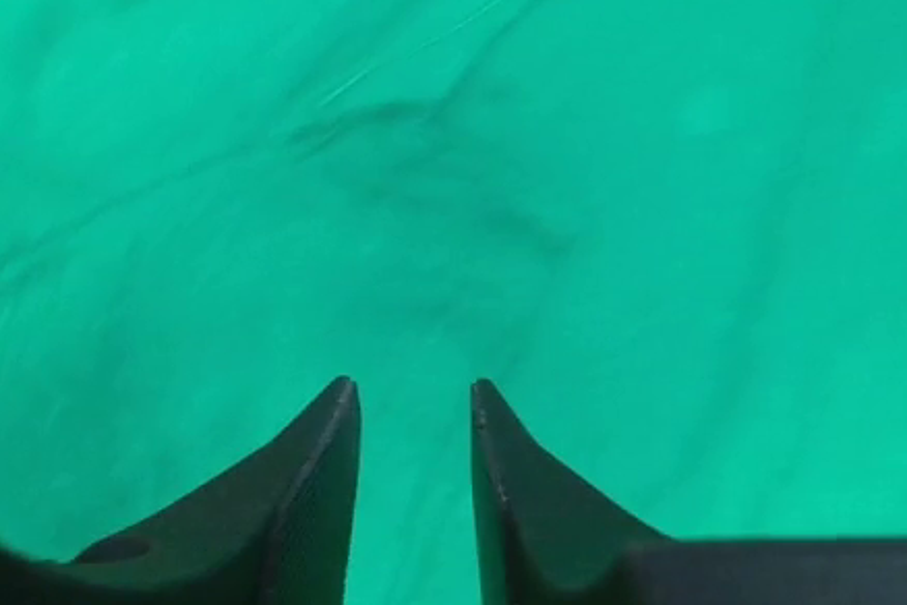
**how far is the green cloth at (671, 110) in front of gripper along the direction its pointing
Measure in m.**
approx. 0.128 meters

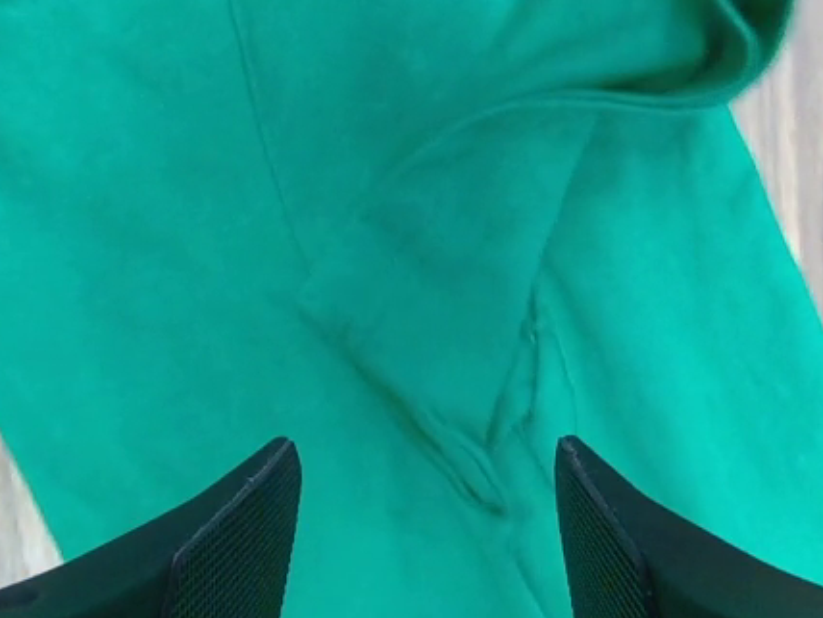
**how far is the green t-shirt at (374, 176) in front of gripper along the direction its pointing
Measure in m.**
approx. 0.097 meters

